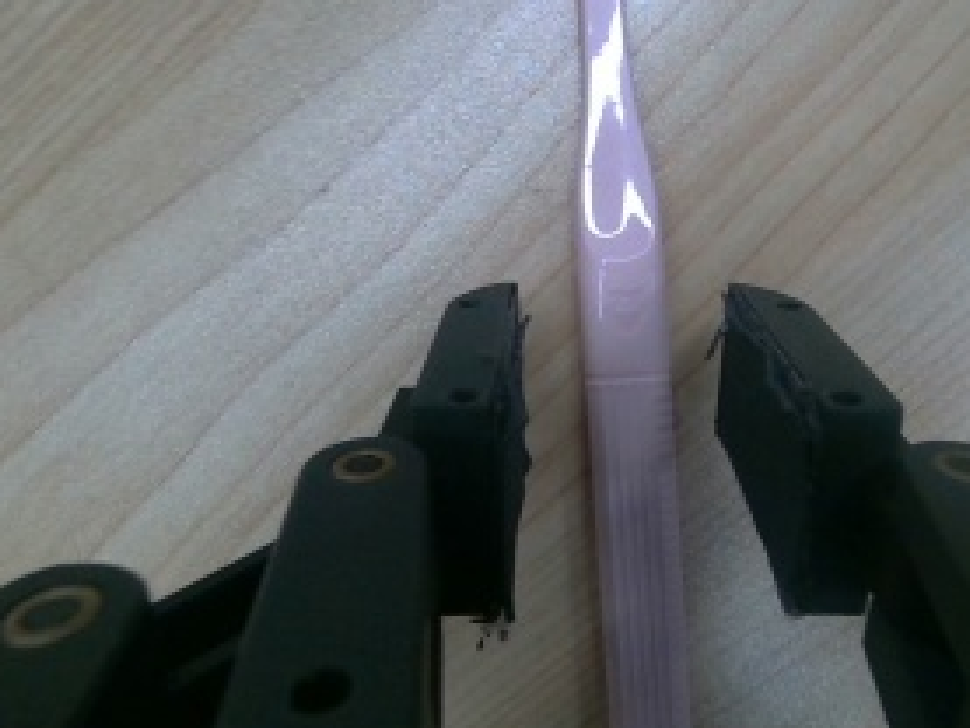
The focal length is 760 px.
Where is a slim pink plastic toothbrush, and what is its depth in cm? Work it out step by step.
Pixel: (621, 281)
Edge pixels: (587, 363), (671, 357)
Apparent span = √((671 - 587)² + (363 - 357)²) = 84 px
True span ≈ 1.3 cm
Depth = focal length × true span / apparent span = 760 × 1.3 / 84 = 11.8 cm
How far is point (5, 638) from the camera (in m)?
0.05
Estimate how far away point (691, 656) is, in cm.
12.5
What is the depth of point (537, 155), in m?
0.12
